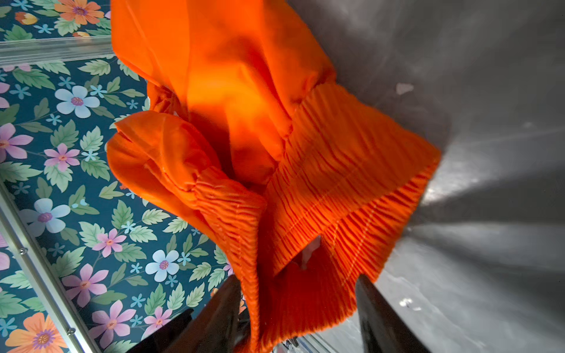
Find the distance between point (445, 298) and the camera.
about 3.8 inches
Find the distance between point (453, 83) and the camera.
about 2.5 inches
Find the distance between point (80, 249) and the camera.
about 20.7 inches
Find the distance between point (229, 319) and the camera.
about 3.2 inches
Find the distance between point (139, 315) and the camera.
about 22.4 inches
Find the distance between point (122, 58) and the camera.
about 7.4 inches
